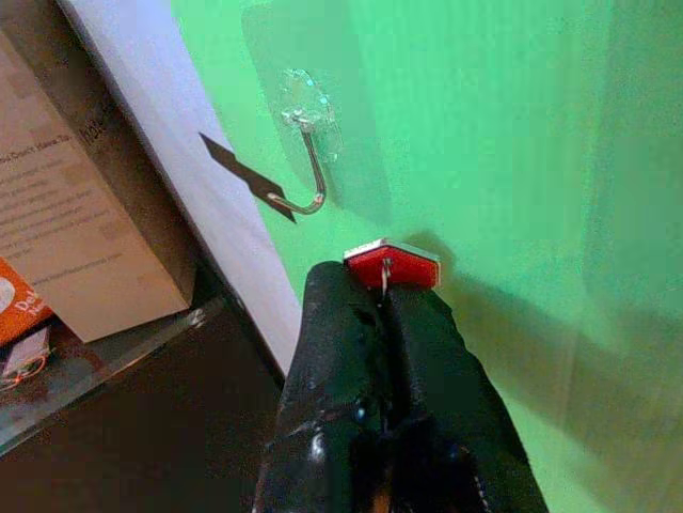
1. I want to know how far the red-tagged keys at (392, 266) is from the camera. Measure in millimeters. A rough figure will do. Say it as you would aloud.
ninety-six millimetres
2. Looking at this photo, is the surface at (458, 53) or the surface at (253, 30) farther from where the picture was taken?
the surface at (253, 30)
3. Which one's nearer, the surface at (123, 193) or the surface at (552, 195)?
the surface at (552, 195)
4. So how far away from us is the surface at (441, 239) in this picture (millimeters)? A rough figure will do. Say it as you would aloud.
ninety-six millimetres
